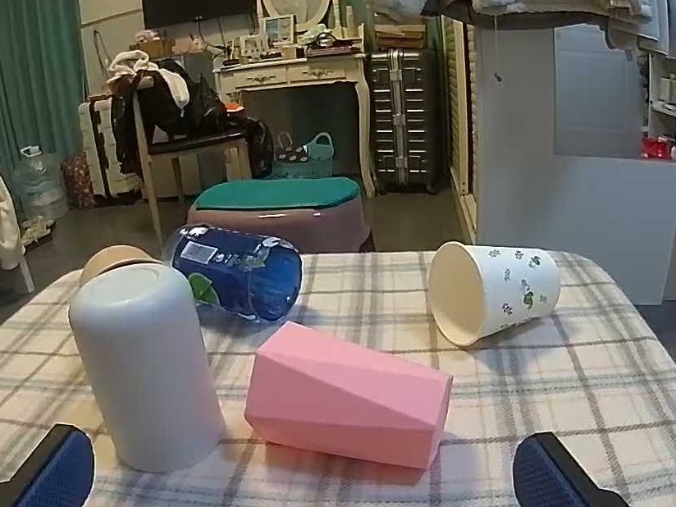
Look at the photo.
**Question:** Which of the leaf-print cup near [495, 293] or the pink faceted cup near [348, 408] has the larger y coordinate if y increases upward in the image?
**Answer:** the leaf-print cup

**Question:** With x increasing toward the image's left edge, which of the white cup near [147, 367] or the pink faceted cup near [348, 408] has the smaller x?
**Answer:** the pink faceted cup

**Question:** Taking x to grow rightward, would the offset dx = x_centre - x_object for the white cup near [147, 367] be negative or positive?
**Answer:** positive

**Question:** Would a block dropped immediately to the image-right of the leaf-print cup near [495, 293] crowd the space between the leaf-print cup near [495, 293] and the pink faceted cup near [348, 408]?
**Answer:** no

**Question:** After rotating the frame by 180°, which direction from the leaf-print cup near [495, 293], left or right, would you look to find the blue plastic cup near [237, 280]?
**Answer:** right

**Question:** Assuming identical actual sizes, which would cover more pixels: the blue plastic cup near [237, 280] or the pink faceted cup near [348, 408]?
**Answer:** the pink faceted cup

